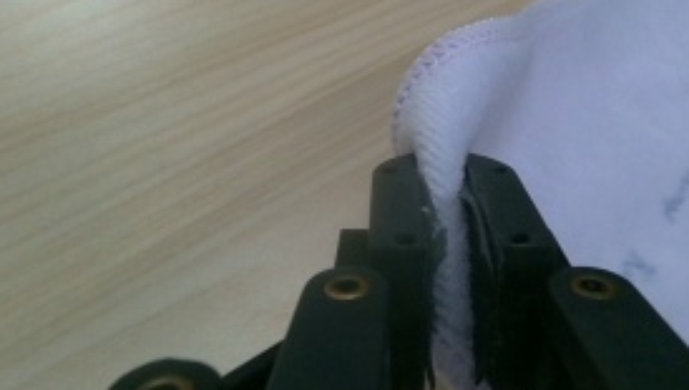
the surface at (49, 305) camera distance: 5.3 in
the surface at (677, 41) camera distance: 8.0 in
the surface at (111, 11) camera distance: 7.3 in
the surface at (275, 124) camera distance: 6.8 in
